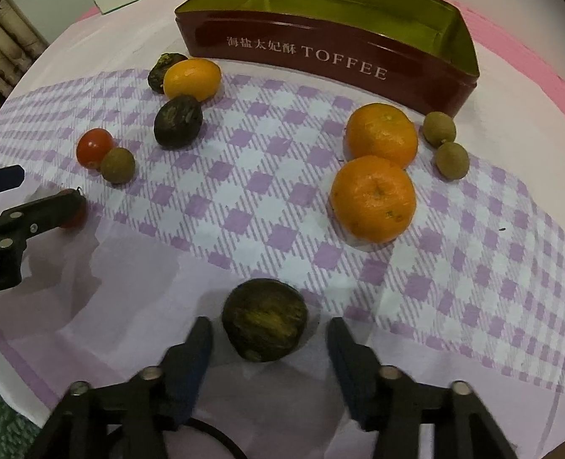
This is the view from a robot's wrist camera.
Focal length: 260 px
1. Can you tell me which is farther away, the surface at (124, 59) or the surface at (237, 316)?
The surface at (124, 59)
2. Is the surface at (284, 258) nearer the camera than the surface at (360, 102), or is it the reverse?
The surface at (284, 258)
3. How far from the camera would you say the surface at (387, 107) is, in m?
0.125 m
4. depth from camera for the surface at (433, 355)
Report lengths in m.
0.112 m
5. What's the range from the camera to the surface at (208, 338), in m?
0.098 m
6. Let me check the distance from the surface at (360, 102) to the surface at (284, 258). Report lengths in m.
0.122 m
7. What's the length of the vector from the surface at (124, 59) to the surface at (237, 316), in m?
0.294 m
